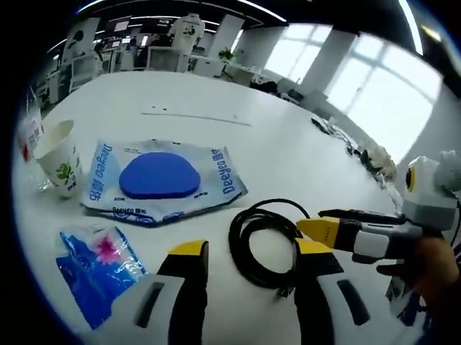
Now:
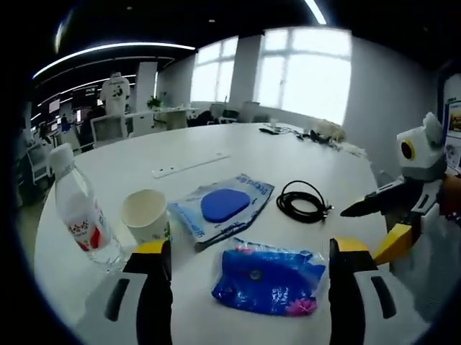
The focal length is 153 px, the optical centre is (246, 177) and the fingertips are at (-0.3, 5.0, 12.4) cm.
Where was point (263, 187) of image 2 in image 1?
[232, 182]
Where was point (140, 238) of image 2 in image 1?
[46, 170]
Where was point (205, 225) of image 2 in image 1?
[111, 189]
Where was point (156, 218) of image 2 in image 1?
[45, 154]
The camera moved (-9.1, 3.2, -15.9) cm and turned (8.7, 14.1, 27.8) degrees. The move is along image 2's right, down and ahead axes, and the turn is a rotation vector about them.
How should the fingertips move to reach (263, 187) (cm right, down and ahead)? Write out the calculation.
Match in image 1: (232, 182)
Lens distortion: small
With the camera's turn undone = (232, 182) rotated by (-8.7, -14.1, -27.8) degrees = (203, 221)
Parallax in x = 203 - 263 = -60 px
Pixels from centre = 203 - 246 = -43 px
Depth = (focal length * move right - pixels from centre * move ahead) / parallax = (153 * (-9.1) - (-43) * (-15.9)) / (-60) = (-1392.3 - 683.7) / (-60) = -2076 / (-60) = 34.6 cm
Right of the camera ≈ 4.1 cm
Down from the camera ≈ 2.2 cm
Offset = (right, down, depth) - fingertips = (4.1, 2.2, 34.6) - (-0.3, 5.0, 12.4) = (4.4, -2.8, 22.2) cm
Would closing now pinch that exact spot? no
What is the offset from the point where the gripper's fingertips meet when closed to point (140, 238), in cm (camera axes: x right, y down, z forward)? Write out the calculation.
Match in image 1: (46, 170)
Lens distortion: too large to triangulate
Estimated depth ≈ 13.5 cm
Right of the camera ≈ -12.3 cm
Down from the camera ≈ 7.1 cm
Offset = (right, down, depth) - fingertips = (-12.3, 7.1, 13.5) - (-0.3, 5.0, 12.4) = (-12.0, 2.1, 1.1) cm
Would closing now pinch that exact spot? no
